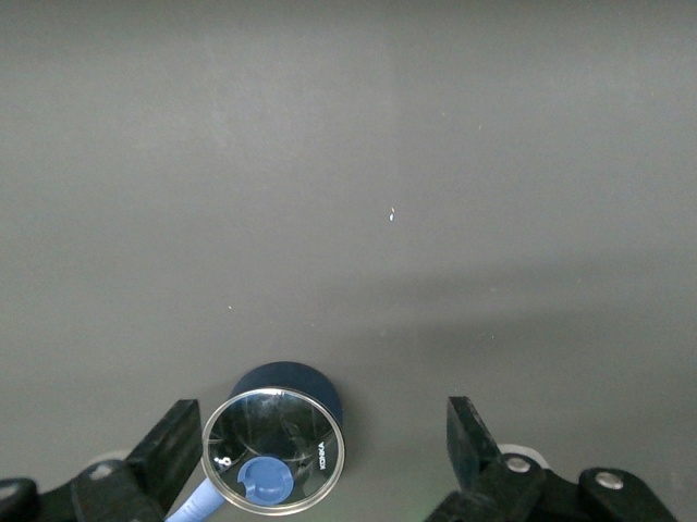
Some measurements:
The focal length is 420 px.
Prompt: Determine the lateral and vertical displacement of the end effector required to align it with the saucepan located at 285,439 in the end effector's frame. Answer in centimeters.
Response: 7.1 left and 18.0 down

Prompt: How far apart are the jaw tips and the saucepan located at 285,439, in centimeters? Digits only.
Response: 38.5

